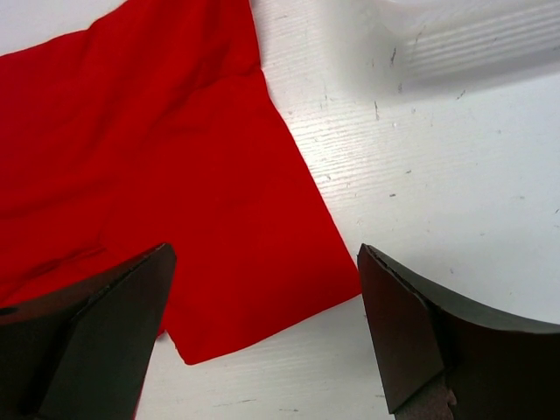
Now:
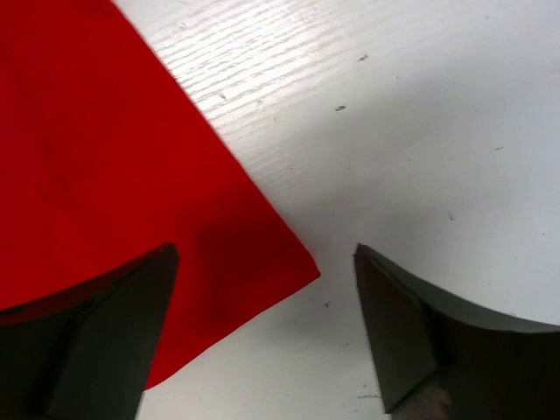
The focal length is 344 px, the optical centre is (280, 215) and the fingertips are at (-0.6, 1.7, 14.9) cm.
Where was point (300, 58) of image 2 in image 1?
[374, 166]
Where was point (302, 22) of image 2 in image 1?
[379, 149]
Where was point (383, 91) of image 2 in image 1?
[417, 190]
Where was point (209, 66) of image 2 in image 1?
[325, 161]
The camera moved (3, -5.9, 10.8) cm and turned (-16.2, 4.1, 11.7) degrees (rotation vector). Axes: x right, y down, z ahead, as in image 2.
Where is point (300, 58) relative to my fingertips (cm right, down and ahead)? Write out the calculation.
In image 1: (374, 166)
Lens distortion: small
With the camera's turn undone = (374, 166) rotated by (16.2, -4.1, -11.7) degrees = (332, 44)
Parallax in x = 332 - 300 = 32 px
Pixels from centre = 332 - 280 = 52 px
Depth = (focal length × move right - pixels from centre × move ahead) / parallax = (344 × 3 - 52 × 10.8) / 32 = (1032 - 561.6) / 32 = 470.4 / 32 = 14.7 cm
Right of the camera = (x - centre x) × depth / focal length = (300 - 280) × 14.7 / 344 = 0.9 cm
Down from the camera = (y - centre y) × depth / focal length = (58 - 215) × 14.7 / 344 = -6.7 cm
Offset = (right, down, depth) - fingertips = (0.9, -6.7, 14.7) - (-0.6, 1.7, 14.9) = (1.5, -8.4, -0.2) cm
Between the fingers? no
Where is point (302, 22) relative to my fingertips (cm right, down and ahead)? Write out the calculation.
In image 1: (379, 149)
Lens distortion: small
With the camera's turn undone = (379, 149) rotated by (16.2, -4.1, -11.7) degrees = (335, 23)
Parallax in x = 335 - 302 = 33 px
Pixels from centre = 335 - 280 = 55 px
Depth = (focal length × move right - pixels from centre × move ahead) / parallax = (344 × 3 - 55 × 10.8) / 33 = (1032 - 594) / 33 = 438 / 33 = 13.3 cm
Right of the camera = (x - centre x) × depth / focal length = (302 - 280) × 13.3 / 344 = 0.9 cm
Down from the camera = (y - centre y) × depth / focal length = (22 - 215) × 13.3 / 344 = -7.5 cm
Offset = (right, down, depth) - fingertips = (0.9, -7.5, 13.3) - (-0.6, 1.7, 14.9) = (1.5, -9.2, -1.6) cm
Between the fingers? no
